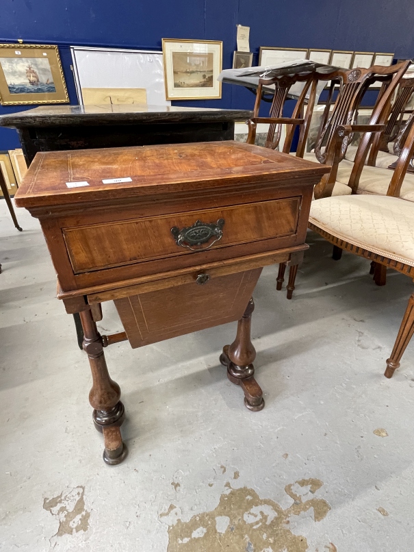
[INFO] measured distance the wooden table top near (154, 170) to the turned wooden leg near (103, 394): 0.584 m.
[INFO] depth of the turned wooden leg near (103, 394): 0.969 m.
[INFO] depth to the table drawer: 0.713 m.
[INFO] camera-to-wooden table top near (154, 170) distance: 0.719 m.
